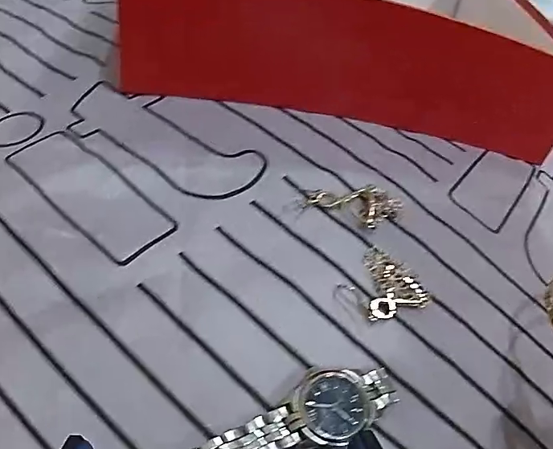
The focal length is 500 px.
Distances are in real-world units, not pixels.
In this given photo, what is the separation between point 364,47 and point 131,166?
4.37 inches

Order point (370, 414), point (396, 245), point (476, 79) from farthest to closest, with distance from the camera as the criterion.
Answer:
1. point (476, 79)
2. point (396, 245)
3. point (370, 414)

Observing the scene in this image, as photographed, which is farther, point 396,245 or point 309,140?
point 309,140

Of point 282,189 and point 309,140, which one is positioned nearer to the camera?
point 282,189

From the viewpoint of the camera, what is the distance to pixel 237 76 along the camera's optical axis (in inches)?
8.57

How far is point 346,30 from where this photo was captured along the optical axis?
0.199m

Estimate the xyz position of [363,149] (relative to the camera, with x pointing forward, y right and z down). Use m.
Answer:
(0.222, 0.040, -0.035)

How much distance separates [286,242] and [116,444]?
9.2 cm

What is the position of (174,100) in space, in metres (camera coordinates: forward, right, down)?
(0.223, -0.046, -0.059)

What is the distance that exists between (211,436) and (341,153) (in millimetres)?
135

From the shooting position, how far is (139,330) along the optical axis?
0.476ft

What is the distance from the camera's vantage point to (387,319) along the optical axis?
0.546ft

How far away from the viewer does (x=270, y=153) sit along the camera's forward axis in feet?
0.683

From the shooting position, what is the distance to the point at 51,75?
226mm

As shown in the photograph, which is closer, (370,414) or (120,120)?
(370,414)

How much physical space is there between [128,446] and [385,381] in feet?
0.269

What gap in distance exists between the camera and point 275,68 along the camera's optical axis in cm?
21.4

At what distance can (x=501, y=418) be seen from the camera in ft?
0.492

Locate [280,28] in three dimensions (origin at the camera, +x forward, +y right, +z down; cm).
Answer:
(19.9, 0.3, -8.3)

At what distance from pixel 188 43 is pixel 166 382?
0.142 m

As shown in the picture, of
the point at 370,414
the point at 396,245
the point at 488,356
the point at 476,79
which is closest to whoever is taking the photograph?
the point at 370,414

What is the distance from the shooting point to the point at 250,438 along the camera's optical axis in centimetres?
12.6

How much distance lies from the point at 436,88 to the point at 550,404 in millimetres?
145
